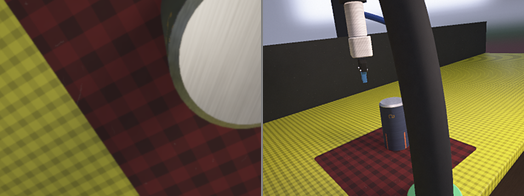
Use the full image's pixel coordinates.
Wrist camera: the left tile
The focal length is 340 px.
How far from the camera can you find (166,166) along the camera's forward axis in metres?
0.292

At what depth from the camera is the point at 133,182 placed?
0.984 feet

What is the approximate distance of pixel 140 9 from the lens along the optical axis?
0.244 meters

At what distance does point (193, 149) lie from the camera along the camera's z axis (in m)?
0.284

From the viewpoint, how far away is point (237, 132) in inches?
10.85

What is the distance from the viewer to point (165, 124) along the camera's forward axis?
277mm

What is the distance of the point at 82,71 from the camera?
0.866 feet

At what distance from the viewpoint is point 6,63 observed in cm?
26.5
